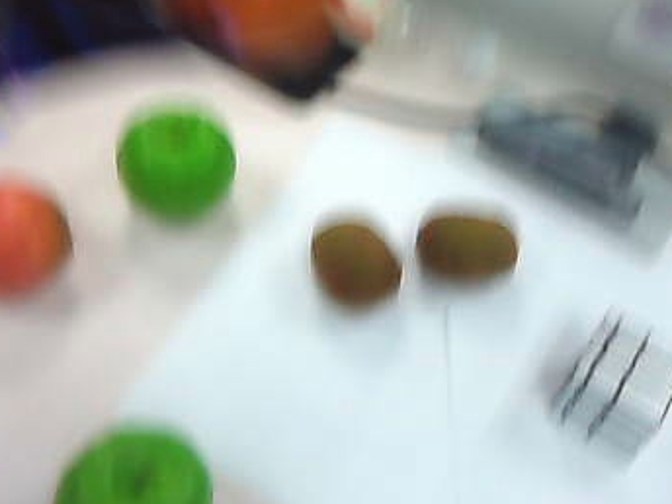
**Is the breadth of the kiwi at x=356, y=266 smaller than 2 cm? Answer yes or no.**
no

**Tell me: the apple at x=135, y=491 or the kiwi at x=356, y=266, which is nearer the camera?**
apple

